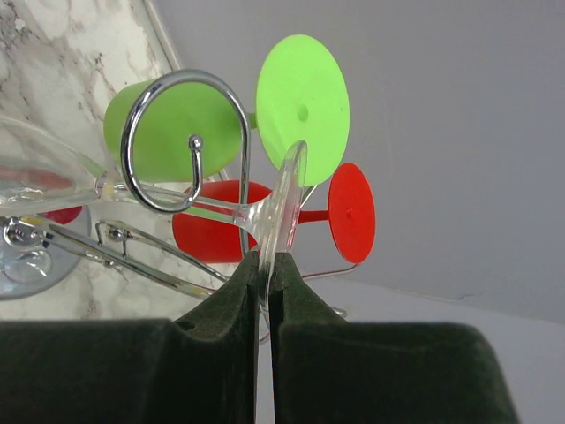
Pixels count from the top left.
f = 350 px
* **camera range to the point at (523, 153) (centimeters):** 39
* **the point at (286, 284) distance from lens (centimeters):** 10
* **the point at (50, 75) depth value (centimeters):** 37
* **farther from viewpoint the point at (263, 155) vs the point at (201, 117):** point at (263, 155)
